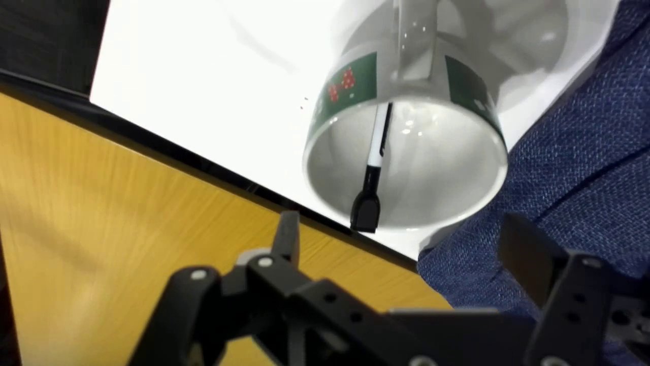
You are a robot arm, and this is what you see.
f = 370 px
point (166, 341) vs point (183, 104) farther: point (183, 104)
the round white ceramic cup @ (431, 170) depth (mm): 286
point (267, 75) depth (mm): 287
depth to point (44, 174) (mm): 417
